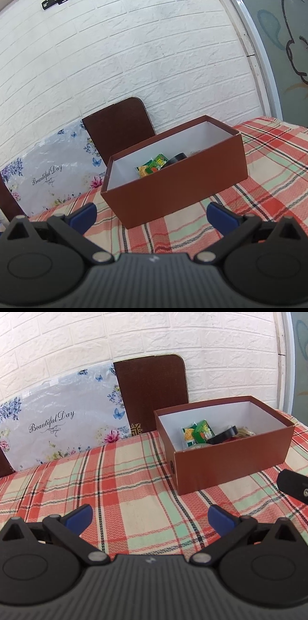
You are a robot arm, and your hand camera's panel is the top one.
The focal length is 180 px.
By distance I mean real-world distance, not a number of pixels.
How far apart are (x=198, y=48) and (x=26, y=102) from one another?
64.3 cm

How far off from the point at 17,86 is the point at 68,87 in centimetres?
22.7

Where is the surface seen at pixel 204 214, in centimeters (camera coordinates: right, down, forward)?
(8.6, 10.2, 28.0)

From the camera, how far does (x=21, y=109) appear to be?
500 mm

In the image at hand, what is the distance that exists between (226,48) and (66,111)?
2.016 ft

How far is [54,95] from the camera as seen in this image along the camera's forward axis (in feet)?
1.671

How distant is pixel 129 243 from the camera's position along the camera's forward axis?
0.286m

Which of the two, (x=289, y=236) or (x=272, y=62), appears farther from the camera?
(x=272, y=62)

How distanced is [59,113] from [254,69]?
2.419ft

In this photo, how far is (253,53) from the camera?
0.529m

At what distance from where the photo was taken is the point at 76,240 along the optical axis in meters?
0.063

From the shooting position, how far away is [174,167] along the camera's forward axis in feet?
0.921

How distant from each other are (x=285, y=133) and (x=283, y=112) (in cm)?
34.0

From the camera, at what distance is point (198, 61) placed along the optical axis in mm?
540

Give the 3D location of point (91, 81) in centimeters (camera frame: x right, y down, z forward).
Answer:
(-20.3, -24.0, 51.7)

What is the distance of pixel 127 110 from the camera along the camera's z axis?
54.1 centimetres

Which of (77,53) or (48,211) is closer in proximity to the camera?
(77,53)

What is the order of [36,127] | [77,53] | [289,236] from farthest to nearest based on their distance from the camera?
1. [36,127]
2. [77,53]
3. [289,236]

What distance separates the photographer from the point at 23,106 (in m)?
0.498

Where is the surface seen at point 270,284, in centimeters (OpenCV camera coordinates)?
(3.6, 3.9, 3.3)

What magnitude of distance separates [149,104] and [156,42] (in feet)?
0.730

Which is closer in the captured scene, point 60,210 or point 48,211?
point 60,210

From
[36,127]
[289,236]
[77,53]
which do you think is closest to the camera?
[289,236]
